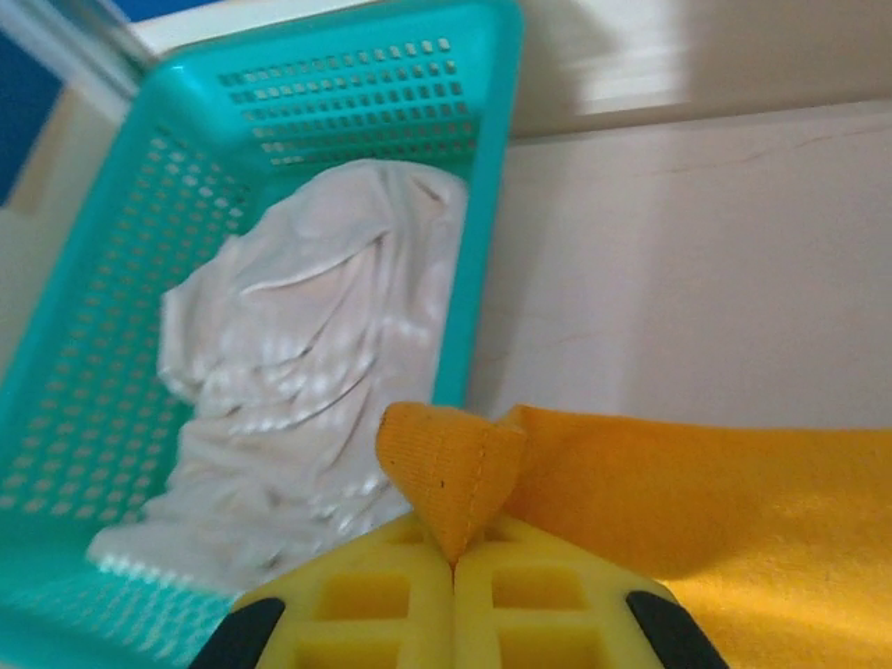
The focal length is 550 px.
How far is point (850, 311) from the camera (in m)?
0.27
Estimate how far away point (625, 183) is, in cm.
33.7
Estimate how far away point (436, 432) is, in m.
0.08
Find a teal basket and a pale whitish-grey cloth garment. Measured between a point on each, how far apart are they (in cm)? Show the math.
Teal basket: at (243, 114), depth: about 38.4 cm
Pale whitish-grey cloth garment: at (308, 328), depth: about 31.3 cm
Difference across the image: about 16.5 cm
Depth difference = 38.4 - 31.3 = 7.1 cm
Straight-line distance = sqrt(difference across the image^2 + depth difference^2) = sqrt(16.5^2 + 7.1^2) = 18.0 cm
